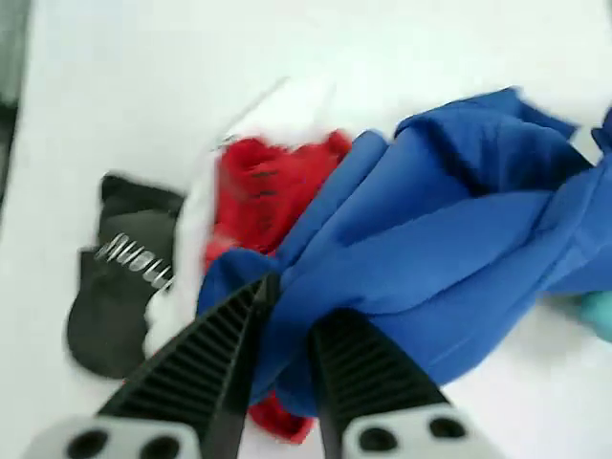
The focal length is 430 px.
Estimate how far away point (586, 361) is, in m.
0.278
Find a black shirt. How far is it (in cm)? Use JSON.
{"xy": [120, 276], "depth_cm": 30.5}
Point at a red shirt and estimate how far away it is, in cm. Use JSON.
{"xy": [263, 192], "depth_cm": 28.5}
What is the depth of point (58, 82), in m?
0.445
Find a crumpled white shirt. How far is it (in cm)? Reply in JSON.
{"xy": [186, 258], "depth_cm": 29.9}
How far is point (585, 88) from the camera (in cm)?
30.2
